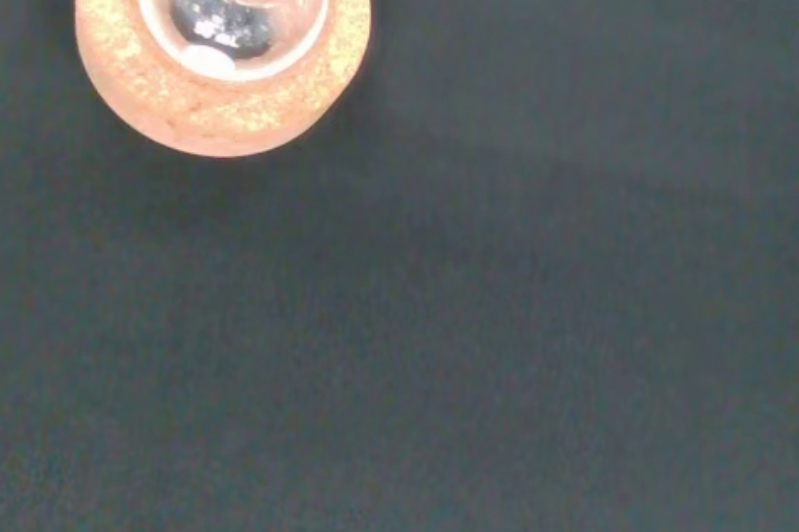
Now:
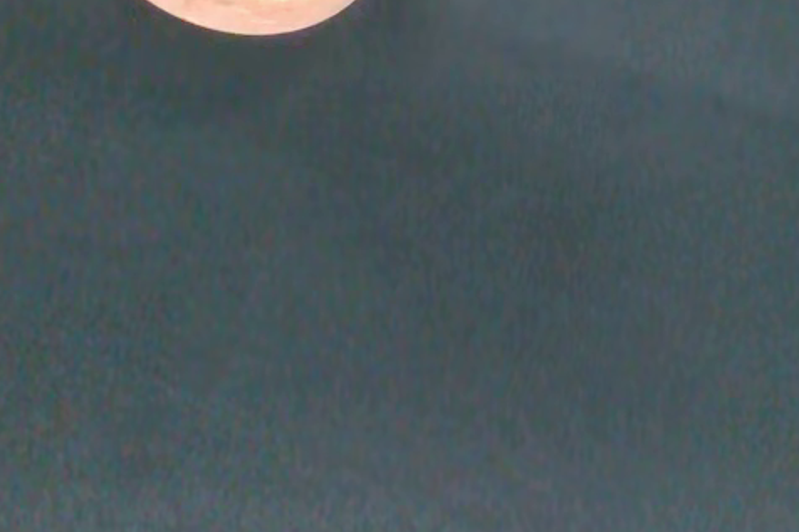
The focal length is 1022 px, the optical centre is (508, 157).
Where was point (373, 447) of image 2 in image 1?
[351, 497]
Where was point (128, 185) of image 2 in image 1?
[134, 289]
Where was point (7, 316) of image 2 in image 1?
[40, 406]
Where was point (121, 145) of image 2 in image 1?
[127, 256]
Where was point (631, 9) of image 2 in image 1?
[551, 109]
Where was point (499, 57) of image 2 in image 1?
[440, 158]
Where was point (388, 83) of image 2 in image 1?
[348, 187]
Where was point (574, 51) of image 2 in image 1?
[505, 148]
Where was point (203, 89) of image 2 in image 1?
[193, 205]
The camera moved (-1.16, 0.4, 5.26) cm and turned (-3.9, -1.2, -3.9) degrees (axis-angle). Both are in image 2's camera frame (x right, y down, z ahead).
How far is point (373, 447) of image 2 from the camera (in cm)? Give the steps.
In image 1: (351, 497)
Lens distortion: small
Corrected for the turn = (351, 497) rotated by (3.9, 1.2, 3.9) degrees = (356, 410)
Parallax in y = 410 - 447 = -37 px
Pixels from centre = 410 - 157 = 253 px
Depth = (focal length * move down - pixels from centre * move ahead) / parallax = (1022 * 0.4 - 253 * 5.26) / (-37) = (408.8 - 1330.78) / (-37) = -921.98 / (-37) = 24.9 cm
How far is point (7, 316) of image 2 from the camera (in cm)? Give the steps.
In image 1: (40, 406)
Lens distortion: small
Corrected for the turn = (40, 406) rotated by (3.9, 1.2, 3.9) degrees = (58, 301)
Parallax in x = 58 - 7 = 51 px
Pixels from centre = 58 - 508 = -450 px
Depth = (focal length * move right - pixels from centre * move ahead) / parallax = (1022 * (-1.16) - (-450) * 5.26) / 51 = (-1185.52 - (-2367)) / 51 = 1181.48 / 51 = 23.2 cm
